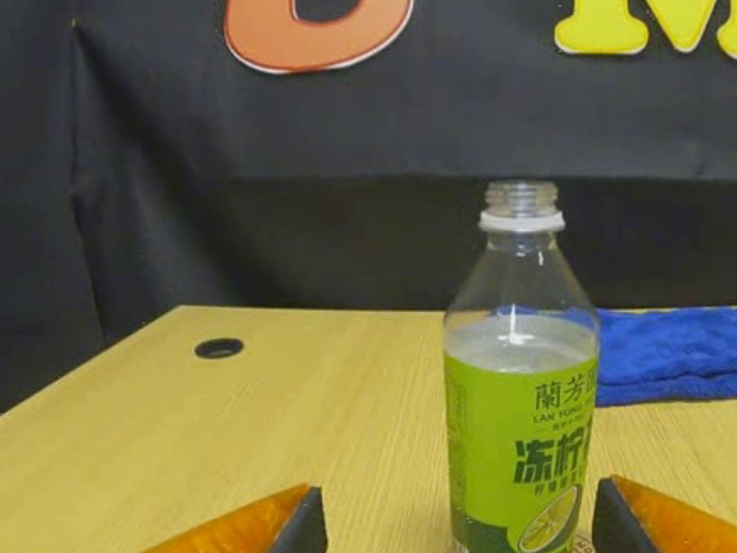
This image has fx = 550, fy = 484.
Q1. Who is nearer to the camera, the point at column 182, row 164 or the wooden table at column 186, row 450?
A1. Should be the wooden table at column 186, row 450.

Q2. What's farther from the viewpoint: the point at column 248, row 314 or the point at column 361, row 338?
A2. The point at column 248, row 314 is more distant.

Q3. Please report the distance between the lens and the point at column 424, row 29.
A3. Maybe 0.572 metres.

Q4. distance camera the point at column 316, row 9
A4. About 0.609 metres.

